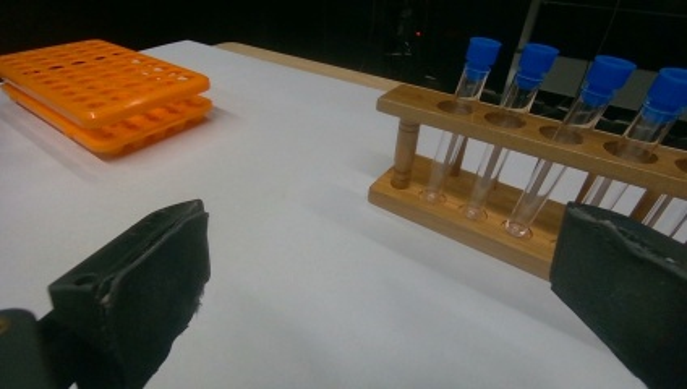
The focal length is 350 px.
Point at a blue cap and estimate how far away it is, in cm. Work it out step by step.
Pixel: (611, 68)
Edges: (589, 73), (619, 88)
Size in the image = sqrt((619 - 589)^2 + (88 - 73)^2) = 34 px
True size: about 1.5 cm
Depth = focal length * true size / size in the image = 350 * 1.5 / 34 = 15.4 cm
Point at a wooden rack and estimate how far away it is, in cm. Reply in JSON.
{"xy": [418, 104], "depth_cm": 21.5}
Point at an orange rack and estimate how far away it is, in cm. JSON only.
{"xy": [117, 98], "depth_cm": 31.7}
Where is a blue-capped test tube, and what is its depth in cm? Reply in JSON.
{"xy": [483, 49], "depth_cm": 18.4}
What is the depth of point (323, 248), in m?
0.235
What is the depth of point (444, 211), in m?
0.244
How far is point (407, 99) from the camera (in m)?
0.222
